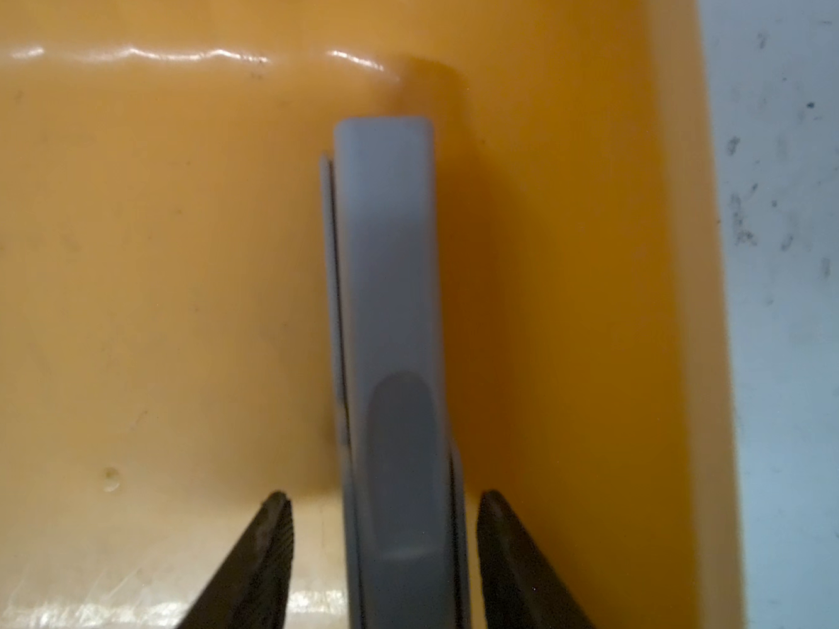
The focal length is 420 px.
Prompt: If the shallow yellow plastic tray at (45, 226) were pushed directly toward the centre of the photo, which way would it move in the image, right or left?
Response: Right.

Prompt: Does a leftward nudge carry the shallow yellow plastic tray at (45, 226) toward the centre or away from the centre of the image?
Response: Away from the centre.

